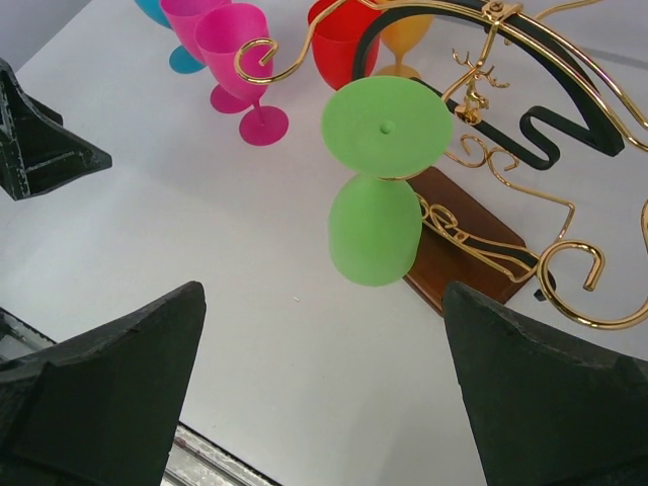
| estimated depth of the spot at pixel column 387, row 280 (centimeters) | 34.6 |
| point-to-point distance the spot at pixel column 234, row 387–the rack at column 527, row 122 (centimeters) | 38.2 |
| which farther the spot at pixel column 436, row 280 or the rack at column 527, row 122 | spot at pixel column 436, row 280 |
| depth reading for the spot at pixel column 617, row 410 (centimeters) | 6.1 |
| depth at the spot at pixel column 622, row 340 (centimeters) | 42.3 |
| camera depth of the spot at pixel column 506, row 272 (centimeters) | 44.7 |
